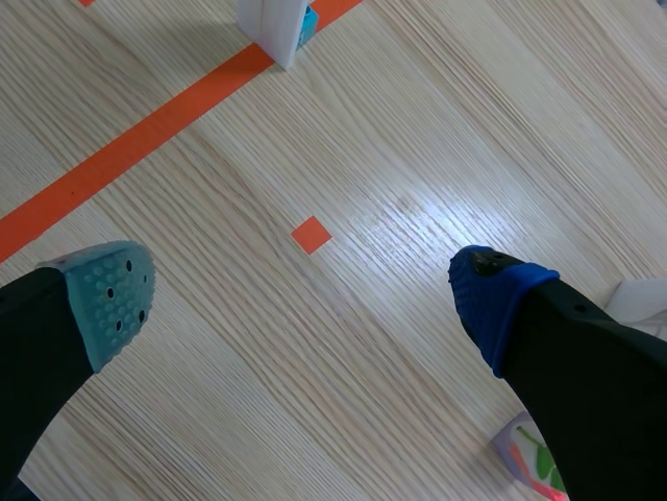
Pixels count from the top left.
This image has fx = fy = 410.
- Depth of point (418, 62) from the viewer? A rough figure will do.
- 31 cm
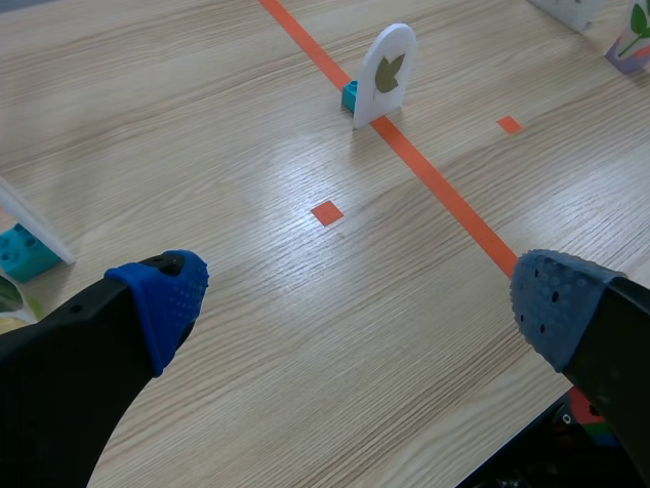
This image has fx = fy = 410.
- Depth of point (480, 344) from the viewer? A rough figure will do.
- 29 cm
